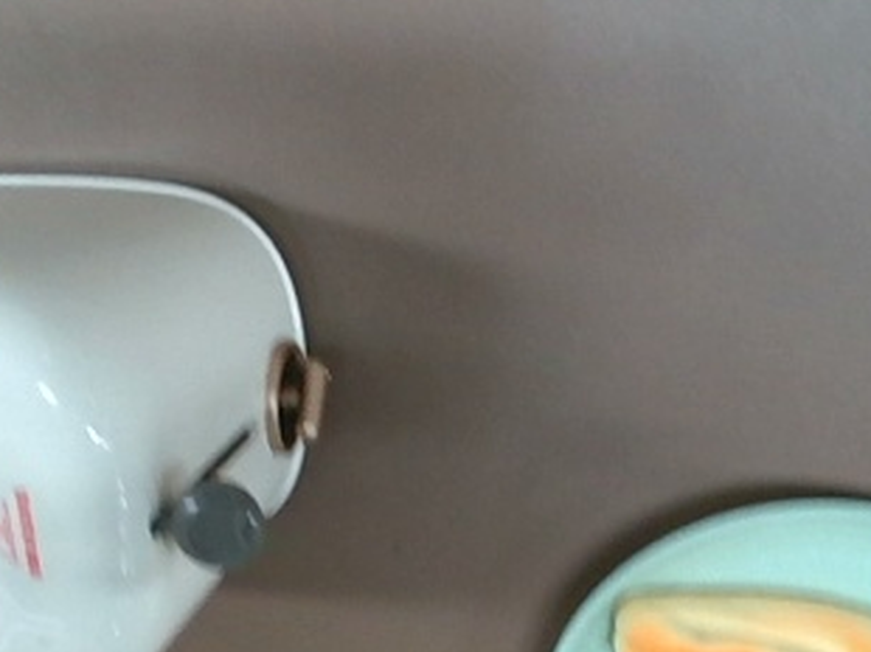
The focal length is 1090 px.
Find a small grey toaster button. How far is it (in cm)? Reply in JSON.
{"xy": [217, 521], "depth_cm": 27.2}
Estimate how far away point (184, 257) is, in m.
0.332
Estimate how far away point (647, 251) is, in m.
0.370
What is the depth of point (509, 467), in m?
0.409
